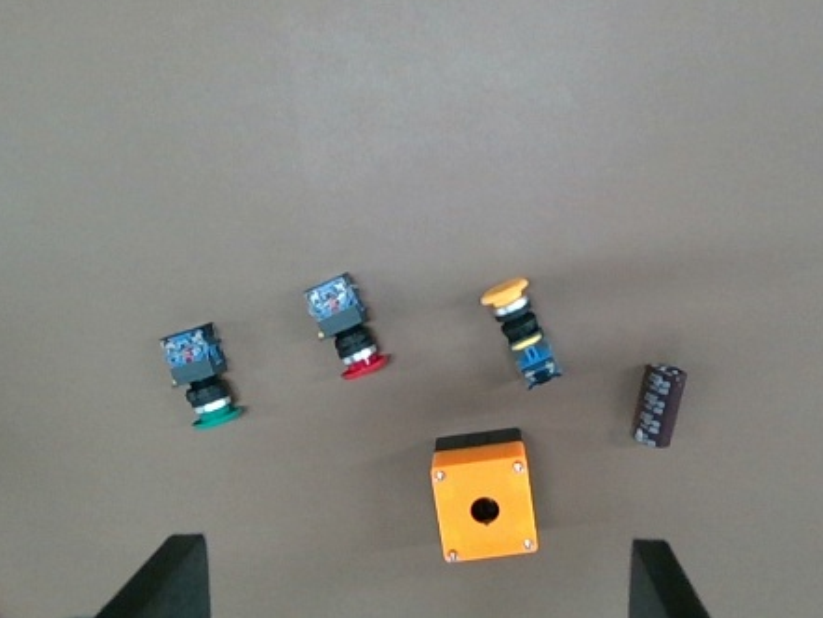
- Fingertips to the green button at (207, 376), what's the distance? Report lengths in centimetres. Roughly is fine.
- 44 centimeters.
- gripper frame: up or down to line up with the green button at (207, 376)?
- Down.
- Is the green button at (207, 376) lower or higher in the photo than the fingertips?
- Higher.
